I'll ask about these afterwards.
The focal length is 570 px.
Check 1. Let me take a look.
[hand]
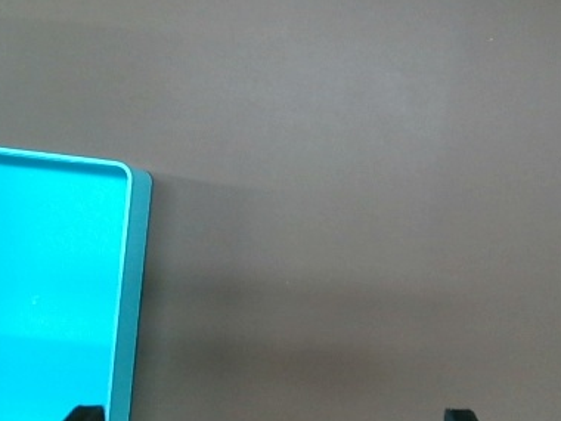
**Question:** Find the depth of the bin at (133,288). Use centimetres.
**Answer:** 58.3 cm

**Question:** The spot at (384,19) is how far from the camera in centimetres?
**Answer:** 59.3 cm

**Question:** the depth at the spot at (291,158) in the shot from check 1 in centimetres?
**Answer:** 60.8 cm

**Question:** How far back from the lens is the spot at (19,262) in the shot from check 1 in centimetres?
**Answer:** 62.9 cm

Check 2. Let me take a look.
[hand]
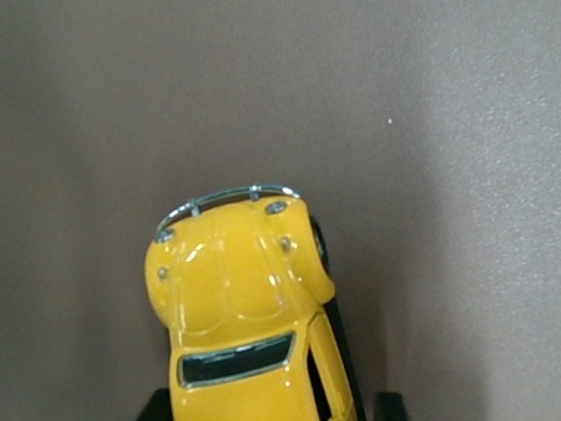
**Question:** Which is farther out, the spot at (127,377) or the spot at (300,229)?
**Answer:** the spot at (127,377)

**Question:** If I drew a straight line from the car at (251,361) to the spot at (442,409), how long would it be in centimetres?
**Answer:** 6.1 cm

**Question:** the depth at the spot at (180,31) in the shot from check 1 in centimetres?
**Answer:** 60.5 cm

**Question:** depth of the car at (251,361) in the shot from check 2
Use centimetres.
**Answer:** 13.4 cm

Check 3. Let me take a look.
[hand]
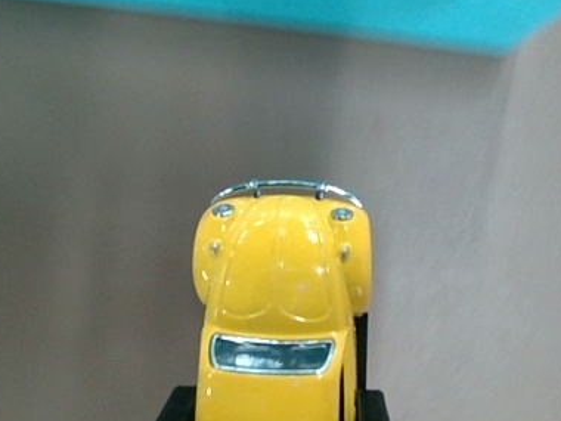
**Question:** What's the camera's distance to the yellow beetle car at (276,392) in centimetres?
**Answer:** 13.9 cm

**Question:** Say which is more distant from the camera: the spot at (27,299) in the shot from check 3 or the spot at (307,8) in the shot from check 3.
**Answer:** the spot at (27,299) in the shot from check 3

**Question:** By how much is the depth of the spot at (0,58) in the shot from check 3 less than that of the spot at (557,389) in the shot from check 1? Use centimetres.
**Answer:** 31.4 cm

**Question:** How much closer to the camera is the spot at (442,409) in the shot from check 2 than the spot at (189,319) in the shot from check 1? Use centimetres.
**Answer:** 46.7 cm

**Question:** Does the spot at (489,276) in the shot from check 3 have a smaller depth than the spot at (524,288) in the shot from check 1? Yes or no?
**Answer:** yes

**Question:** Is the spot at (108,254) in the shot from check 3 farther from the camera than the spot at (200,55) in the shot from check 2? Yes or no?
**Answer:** yes

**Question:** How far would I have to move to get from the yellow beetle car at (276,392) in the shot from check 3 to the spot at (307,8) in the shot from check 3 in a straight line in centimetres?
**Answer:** 15.9 cm

